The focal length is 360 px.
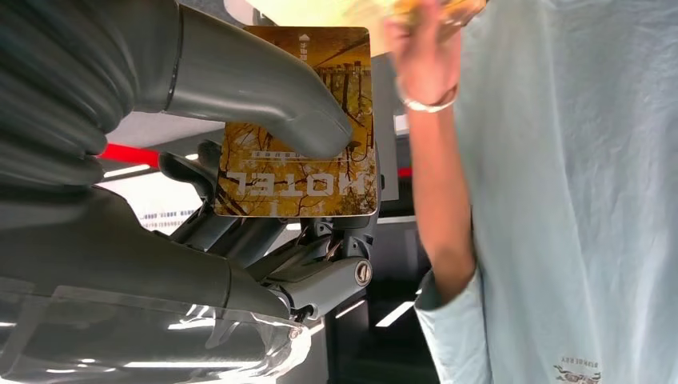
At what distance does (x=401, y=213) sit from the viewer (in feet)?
3.356
